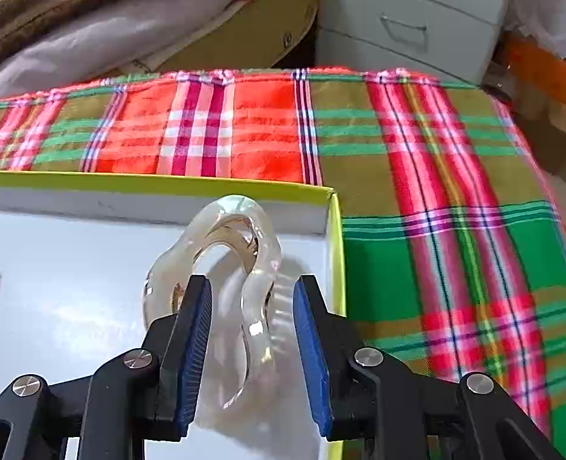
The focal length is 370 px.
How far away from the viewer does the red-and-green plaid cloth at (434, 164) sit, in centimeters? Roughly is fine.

21

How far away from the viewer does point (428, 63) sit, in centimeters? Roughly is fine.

66

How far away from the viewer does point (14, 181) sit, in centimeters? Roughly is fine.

17

